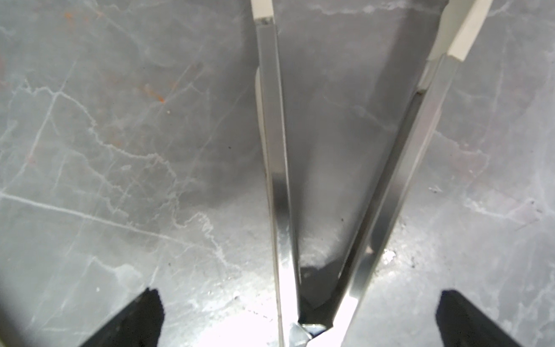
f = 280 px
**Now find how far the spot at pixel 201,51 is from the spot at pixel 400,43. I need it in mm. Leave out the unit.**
84

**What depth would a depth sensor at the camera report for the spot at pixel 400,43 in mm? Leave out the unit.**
112

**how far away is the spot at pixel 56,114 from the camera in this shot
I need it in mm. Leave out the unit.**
125

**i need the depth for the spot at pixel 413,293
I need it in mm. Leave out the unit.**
132

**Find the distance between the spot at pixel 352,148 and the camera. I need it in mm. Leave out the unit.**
121

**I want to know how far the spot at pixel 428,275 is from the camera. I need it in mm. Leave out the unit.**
130

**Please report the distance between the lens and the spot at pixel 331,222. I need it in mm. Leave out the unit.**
128

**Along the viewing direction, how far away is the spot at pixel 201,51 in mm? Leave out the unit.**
117

